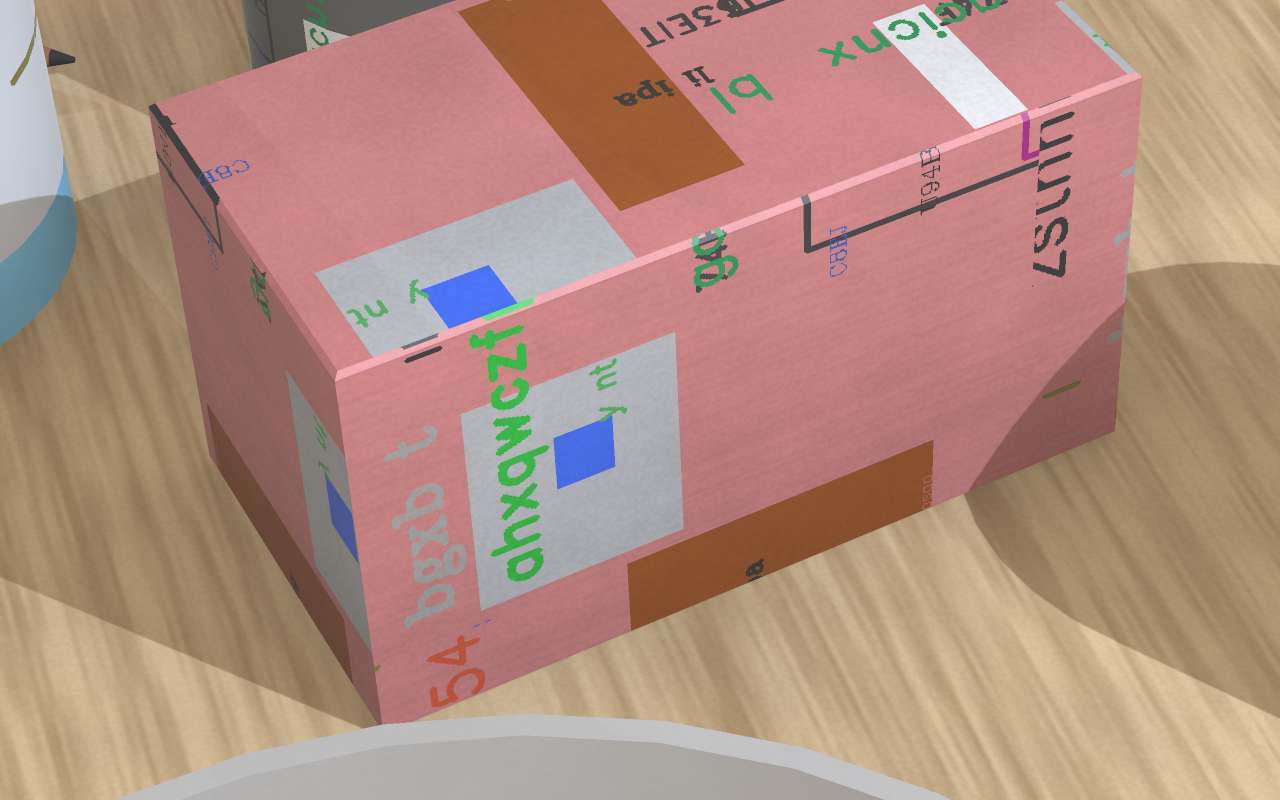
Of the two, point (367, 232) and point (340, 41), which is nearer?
point (367, 232)

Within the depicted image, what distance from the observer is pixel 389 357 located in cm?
43.7

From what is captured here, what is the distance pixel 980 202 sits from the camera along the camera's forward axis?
1.549 feet

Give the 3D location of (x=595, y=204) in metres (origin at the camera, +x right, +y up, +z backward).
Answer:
(-0.006, 0.026, -0.456)

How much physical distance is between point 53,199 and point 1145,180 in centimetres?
17.7

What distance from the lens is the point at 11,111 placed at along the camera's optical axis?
525 millimetres

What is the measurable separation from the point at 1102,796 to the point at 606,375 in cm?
8.9

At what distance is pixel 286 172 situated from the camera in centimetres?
46.3

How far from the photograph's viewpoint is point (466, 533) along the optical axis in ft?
1.522

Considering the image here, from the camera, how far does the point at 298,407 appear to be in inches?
18.02

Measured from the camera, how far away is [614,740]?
1.165 feet

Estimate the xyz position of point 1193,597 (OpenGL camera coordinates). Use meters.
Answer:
(0.080, -0.028, -0.495)

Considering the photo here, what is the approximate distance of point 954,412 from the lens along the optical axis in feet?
1.633

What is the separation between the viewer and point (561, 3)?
1.601 ft

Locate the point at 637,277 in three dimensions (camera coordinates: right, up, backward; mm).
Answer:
(0, 16, -449)

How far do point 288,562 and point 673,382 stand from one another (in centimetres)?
7.0

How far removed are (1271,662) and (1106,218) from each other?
0.220 ft

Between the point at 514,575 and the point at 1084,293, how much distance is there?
0.305 ft

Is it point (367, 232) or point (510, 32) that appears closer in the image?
point (367, 232)

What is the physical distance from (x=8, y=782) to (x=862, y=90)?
0.152 metres
